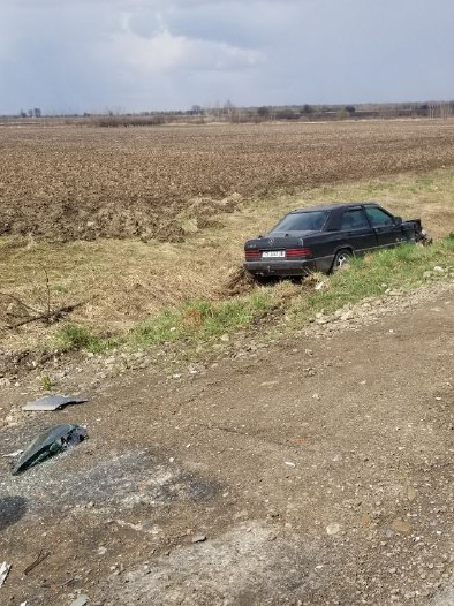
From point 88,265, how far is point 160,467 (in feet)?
35.2

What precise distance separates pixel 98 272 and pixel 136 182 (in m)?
17.1

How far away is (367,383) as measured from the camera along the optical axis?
6.15 metres

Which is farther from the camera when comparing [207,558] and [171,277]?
[171,277]

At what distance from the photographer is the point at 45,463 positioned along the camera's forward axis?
18.0 feet

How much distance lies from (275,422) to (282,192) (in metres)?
22.6

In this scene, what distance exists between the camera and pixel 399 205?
23.0 metres

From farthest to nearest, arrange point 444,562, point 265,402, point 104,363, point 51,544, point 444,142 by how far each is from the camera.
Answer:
point 444,142
point 104,363
point 265,402
point 51,544
point 444,562

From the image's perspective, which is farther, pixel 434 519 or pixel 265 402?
pixel 265 402

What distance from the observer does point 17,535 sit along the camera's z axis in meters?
4.48

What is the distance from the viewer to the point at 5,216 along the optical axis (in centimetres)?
2142

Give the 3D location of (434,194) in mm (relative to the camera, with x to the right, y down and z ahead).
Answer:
(7442, -3899, 25844)

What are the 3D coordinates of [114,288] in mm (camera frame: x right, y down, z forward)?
(-2008, -260, 13099)

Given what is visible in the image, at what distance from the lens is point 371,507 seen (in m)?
4.26

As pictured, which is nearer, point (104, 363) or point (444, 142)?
point (104, 363)

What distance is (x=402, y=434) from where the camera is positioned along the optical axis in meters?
5.11

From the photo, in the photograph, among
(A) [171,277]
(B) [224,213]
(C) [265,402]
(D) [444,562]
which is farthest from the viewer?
(B) [224,213]

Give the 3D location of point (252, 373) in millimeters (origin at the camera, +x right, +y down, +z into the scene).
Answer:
(246, 670, 6912)

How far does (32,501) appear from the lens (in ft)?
16.0

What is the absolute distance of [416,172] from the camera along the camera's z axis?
1373 inches

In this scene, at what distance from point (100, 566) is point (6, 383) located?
165 inches

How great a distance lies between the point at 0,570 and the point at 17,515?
0.62 m

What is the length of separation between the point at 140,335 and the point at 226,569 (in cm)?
530
